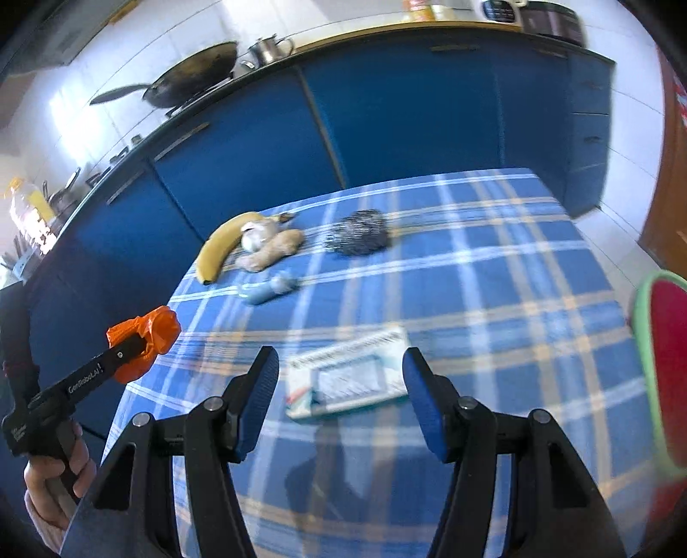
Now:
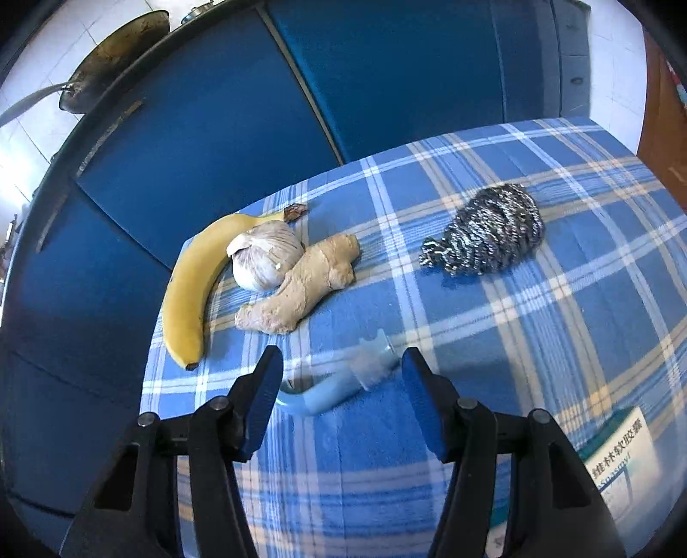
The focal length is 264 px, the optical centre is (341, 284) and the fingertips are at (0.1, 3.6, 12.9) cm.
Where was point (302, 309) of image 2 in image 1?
[266, 260]
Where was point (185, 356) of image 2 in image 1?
[205, 276]
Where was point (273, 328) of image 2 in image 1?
[251, 267]
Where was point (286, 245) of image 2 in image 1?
[270, 231]
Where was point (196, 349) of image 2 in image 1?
[212, 275]
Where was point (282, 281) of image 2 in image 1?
[262, 247]
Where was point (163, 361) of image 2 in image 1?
[189, 285]
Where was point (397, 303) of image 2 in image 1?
[309, 264]
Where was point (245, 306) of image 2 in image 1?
[242, 256]
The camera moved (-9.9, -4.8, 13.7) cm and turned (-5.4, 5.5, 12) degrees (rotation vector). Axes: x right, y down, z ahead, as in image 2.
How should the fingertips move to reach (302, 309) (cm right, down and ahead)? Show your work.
In image 1: (266, 260)
Lens distortion: small
Without the rotation = (266, 260) rotated by (5.4, -5.5, -12) degrees = (231, 253)
Disparity in x = 231 - 302 = -71 px
Pixels from centre = 231 - 341 = -110 px
Depth = (focal length × move right - pixels from centre × move ahead) / disparity = (264 × (-9.9) - (-110) × 13.7) / (-71) = (-2613.6 - (-1507)) / (-71) = -1106.6 / (-71) = 15.6 cm
Right of the camera = (x - centre x) × depth / focal length = (302 - 341) × 15.6 / 264 = -2.3 cm
Down from the camera = (y - centre y) × depth / focal length = (309 - 284) × 15.6 / 264 = 1.5 cm
From the fingertips = (right, down, depth) - fingertips = (-2.3, 1.5, 15.6) - (0.1, 3.6, 12.9) = (-2.4, -2.1, 2.7) cm
Is that point where the fingertips would close? no
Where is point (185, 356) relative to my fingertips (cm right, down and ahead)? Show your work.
In image 1: (205, 276)
Lens distortion: too large to triangulate
Depth by eye ≈ 15.9 cm
Right of the camera ≈ -11.2 cm
Down from the camera ≈ 5.2 cm
From the fingertips = (right, down, depth) - fingertips = (-11.2, 5.2, 15.9) - (0.1, 3.6, 12.9) = (-11.3, 1.6, 3.0) cm
Is that point where the fingertips would close? no
